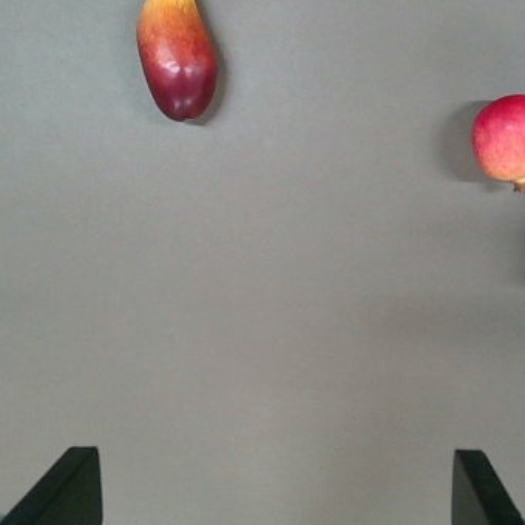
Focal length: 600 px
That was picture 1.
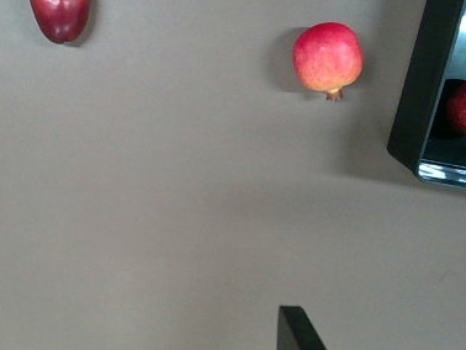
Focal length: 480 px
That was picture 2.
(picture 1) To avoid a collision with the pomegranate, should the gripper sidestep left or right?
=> left
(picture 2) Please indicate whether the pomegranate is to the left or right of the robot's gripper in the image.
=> right
